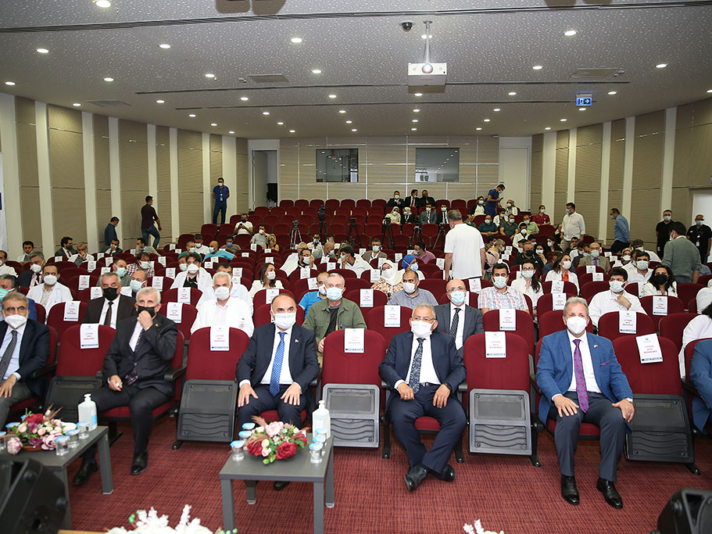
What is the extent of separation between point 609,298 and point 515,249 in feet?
22.7

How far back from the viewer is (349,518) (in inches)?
123

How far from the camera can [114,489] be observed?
3.42 meters

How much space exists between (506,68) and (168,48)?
19.3ft

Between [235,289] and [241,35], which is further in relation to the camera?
[241,35]

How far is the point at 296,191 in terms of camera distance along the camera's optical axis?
2022cm

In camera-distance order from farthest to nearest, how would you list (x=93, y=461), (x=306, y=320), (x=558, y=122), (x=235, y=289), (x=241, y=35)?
(x=558, y=122) → (x=241, y=35) → (x=235, y=289) → (x=306, y=320) → (x=93, y=461)

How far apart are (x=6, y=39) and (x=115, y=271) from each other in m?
3.75

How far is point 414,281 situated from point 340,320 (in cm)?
102

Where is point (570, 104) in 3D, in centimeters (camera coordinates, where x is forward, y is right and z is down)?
(1267, 539, -409)

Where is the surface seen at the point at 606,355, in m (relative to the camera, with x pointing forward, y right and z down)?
(3.77, 1.87, 0.66)

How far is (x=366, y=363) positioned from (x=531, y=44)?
6.20 metres

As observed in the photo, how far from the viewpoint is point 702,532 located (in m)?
1.84

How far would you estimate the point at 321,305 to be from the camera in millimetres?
4951

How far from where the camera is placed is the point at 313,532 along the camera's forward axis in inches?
114

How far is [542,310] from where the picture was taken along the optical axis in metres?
5.91

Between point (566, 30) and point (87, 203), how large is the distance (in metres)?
12.2

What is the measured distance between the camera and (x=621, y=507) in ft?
10.7

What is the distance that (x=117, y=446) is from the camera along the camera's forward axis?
4.08m

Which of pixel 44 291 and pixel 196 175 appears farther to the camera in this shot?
pixel 196 175

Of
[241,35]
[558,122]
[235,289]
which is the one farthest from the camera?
[558,122]

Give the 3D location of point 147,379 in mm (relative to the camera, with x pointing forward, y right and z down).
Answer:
(4027, -1701, 917)
